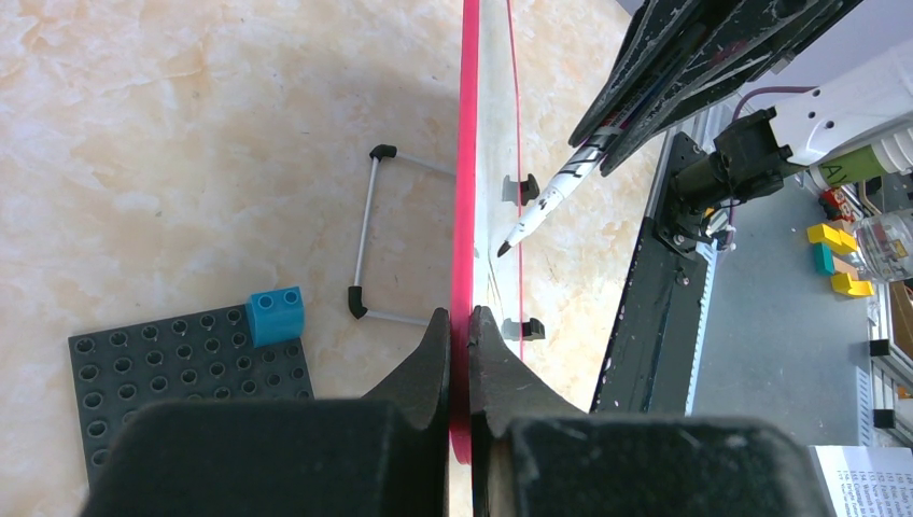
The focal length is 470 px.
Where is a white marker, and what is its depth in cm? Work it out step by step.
Location: (588, 156)
Endpoints: (504, 254), (614, 126)
Apparent size = √((614 - 504)² + (254 - 126)²) = 169 px
Actual size ≈ 6.7 cm
Distance from the camera = focal length × actual size / apparent size = 470 × 6.7 / 169 = 18.6 cm
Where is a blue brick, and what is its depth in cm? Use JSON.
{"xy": [274, 306], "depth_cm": 29.8}
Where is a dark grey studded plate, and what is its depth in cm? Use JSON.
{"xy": [179, 358], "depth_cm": 29.0}
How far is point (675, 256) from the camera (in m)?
0.583
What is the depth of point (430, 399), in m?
0.081
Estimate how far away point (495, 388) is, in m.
0.087
